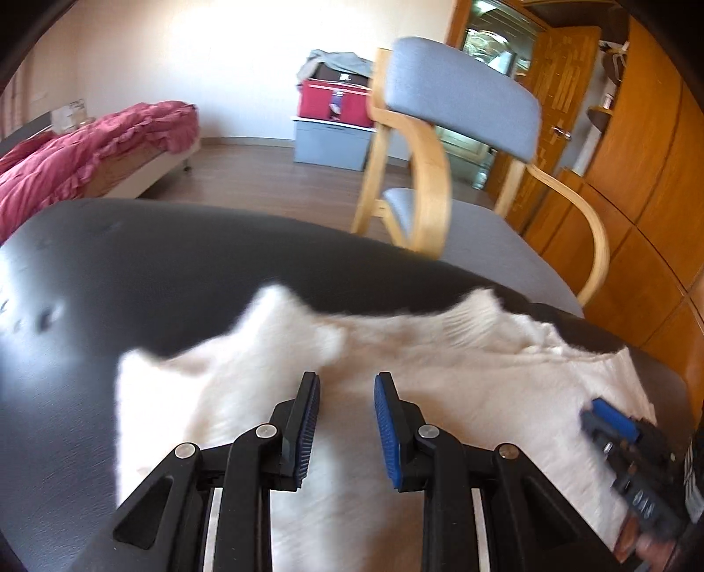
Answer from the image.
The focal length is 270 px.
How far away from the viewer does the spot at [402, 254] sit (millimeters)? About 268 mm.
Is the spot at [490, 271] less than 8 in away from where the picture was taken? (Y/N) N.
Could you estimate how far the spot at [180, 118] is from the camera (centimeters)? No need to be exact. About 104 cm.
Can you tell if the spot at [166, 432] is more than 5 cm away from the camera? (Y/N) Y.
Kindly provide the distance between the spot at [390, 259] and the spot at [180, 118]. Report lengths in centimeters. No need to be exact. About 164 cm.
